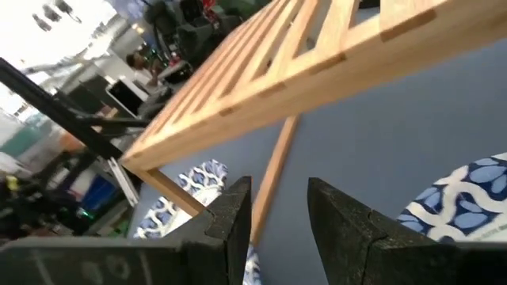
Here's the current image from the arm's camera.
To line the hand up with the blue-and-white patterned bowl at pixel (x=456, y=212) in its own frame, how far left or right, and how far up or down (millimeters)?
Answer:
118 mm to the right, 42 mm down.
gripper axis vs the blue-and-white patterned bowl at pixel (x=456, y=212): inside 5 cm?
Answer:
No.
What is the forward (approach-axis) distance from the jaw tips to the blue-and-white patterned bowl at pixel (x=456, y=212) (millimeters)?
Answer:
40 mm.
